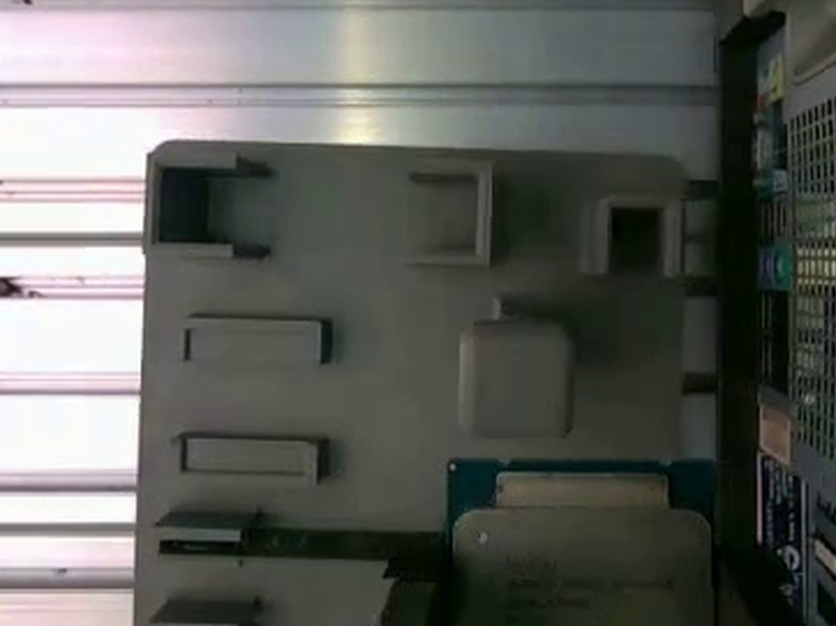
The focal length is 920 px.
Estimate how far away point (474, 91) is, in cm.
37.8
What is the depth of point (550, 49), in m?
0.379
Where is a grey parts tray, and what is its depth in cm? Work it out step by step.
Position in the image: (372, 315)
Opposite edges: (141, 398), (683, 414)
Span in the image = √((683 − 141)² + (414 − 398)²) = 542 px
Actual span ≈ 21.9 cm
Depth = focal length × actual span / span in the image = 920 × 21.9 / 542 = 37.2 cm
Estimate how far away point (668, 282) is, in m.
0.372
